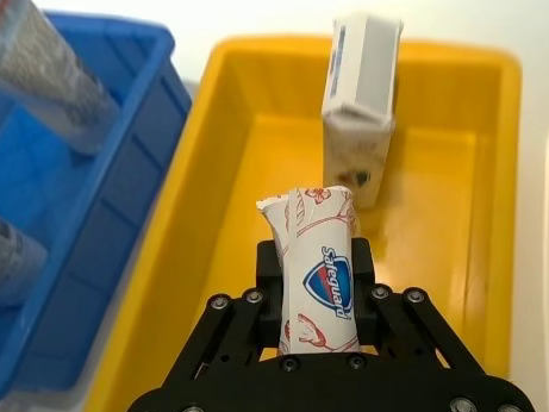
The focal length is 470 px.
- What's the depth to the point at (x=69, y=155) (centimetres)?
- 37.5 centimetres
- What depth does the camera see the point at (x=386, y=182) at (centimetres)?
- 30.6 centimetres
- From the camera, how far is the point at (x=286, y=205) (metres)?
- 0.173 metres
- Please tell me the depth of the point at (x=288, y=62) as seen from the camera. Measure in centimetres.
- 28.6 centimetres
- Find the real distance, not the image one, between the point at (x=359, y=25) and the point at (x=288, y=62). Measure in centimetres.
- 7.1 centimetres
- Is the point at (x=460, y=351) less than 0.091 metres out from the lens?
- No
